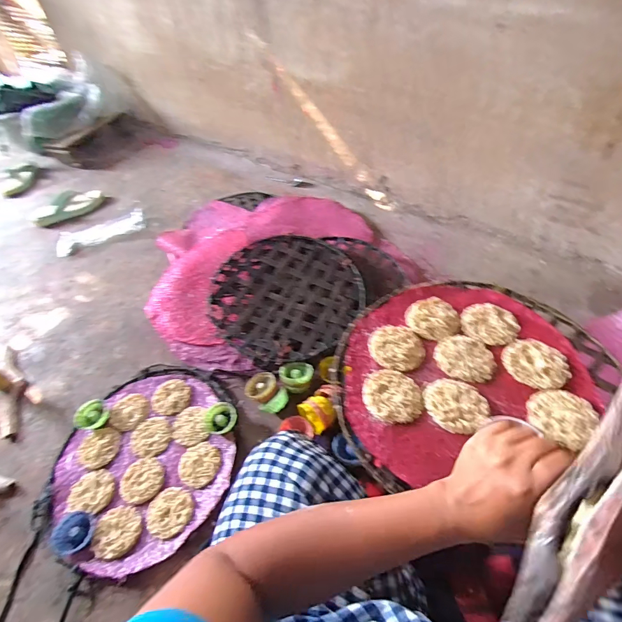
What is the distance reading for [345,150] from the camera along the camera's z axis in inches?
44.99

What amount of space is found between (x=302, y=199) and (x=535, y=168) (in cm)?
62.6

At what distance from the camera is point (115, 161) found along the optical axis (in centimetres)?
155.6

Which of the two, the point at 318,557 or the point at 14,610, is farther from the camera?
the point at 14,610

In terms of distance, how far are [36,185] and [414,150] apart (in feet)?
4.868

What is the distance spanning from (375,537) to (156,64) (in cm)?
178.0

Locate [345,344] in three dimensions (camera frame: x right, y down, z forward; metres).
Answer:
(0.053, 0.052, 0.570)

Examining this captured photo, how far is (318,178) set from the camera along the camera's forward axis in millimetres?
1296

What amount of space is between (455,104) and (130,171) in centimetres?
118.0

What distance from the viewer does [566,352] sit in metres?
0.528

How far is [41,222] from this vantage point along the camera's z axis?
4.050ft

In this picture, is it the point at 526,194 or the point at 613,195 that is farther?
the point at 526,194

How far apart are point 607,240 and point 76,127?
1.970 m

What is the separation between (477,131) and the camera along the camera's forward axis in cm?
87.9

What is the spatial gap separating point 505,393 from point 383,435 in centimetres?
18.0

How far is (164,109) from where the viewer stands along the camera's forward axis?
5.081 feet

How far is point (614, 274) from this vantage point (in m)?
0.874

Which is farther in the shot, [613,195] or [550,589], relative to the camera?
[613,195]

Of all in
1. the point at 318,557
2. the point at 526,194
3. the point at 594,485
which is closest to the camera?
the point at 594,485

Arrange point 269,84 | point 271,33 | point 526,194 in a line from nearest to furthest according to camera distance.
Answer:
point 526,194 → point 271,33 → point 269,84

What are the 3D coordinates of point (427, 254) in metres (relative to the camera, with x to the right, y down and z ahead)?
(0.329, -0.160, 1.035)

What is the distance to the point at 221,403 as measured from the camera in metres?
0.743

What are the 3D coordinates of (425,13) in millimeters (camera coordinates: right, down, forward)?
(245, -637, 782)
